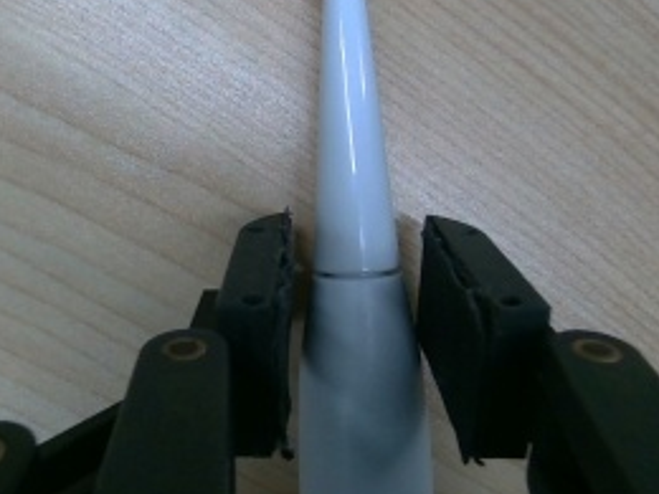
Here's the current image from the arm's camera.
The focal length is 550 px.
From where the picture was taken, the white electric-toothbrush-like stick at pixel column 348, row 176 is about 3.4 inches away.
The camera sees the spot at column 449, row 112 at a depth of 4.4 inches.
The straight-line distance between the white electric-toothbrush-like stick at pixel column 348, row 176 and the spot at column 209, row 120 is 1.4 inches.
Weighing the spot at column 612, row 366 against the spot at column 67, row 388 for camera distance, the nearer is the spot at column 612, row 366.
